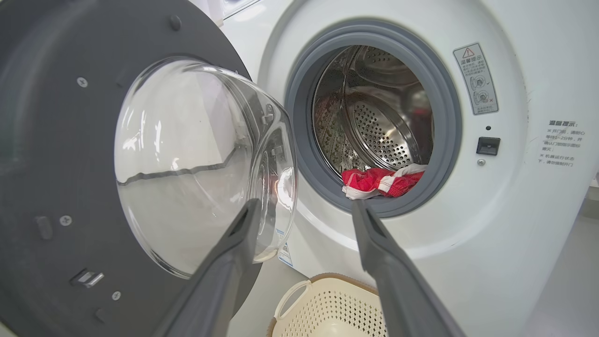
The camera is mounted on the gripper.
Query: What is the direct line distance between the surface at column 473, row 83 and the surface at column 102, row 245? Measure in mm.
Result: 409 millimeters.
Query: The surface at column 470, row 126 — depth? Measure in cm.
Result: 28.5 centimeters.
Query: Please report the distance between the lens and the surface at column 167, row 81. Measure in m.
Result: 0.228 meters.
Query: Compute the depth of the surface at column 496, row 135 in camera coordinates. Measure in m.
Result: 0.269 meters.
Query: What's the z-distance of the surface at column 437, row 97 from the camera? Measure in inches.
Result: 11.6 inches.
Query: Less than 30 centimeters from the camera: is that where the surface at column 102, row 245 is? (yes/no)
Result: Yes.
